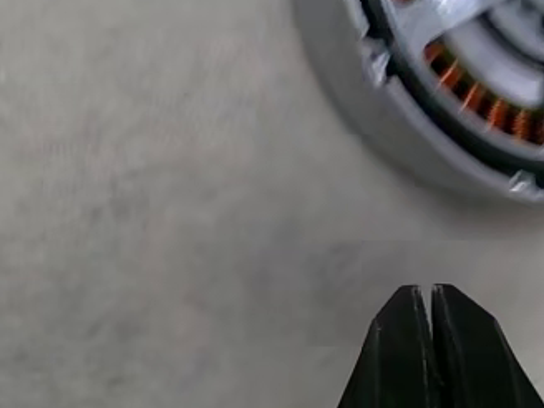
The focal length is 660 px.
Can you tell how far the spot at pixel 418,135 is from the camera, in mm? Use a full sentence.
The range from the camera to the spot at pixel 418,135 is 113 mm.
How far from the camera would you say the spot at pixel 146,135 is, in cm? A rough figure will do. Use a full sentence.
From where the picture was taken, the spot at pixel 146,135 is about 12 cm away.
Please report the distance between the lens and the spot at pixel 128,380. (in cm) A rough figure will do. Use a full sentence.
The camera is separated from the spot at pixel 128,380 by 11 cm.
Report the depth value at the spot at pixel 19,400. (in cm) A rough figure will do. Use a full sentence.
The z-distance from the camera to the spot at pixel 19,400 is 11 cm.
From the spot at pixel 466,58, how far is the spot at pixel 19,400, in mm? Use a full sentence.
A string stretched from the spot at pixel 466,58 to the spot at pixel 19,400 would measure 94 mm.
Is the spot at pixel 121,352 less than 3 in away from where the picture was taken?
no
